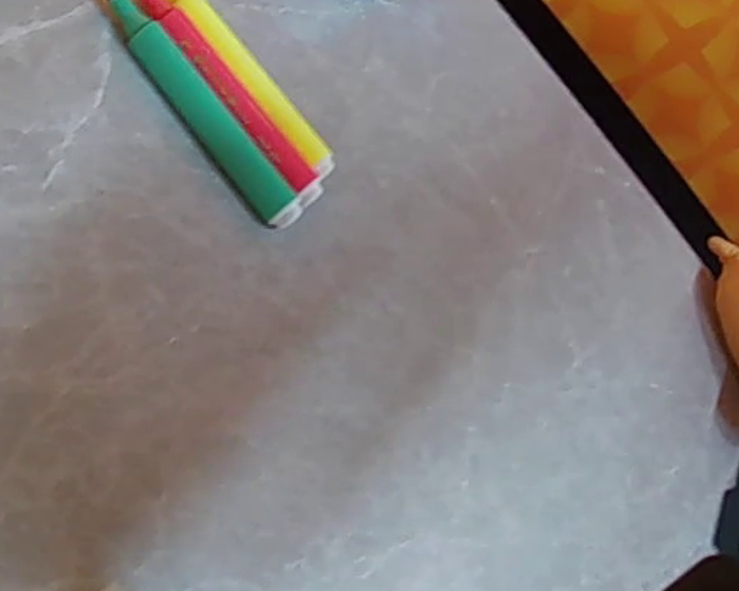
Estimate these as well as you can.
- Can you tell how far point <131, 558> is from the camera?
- 27.6 centimetres.
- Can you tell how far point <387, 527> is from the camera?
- 34.6 centimetres.
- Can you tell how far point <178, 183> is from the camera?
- 35.6 centimetres.
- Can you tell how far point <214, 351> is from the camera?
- 33.3 centimetres.
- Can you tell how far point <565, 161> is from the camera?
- 55.8 centimetres.
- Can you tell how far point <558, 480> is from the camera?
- 41.9 centimetres.
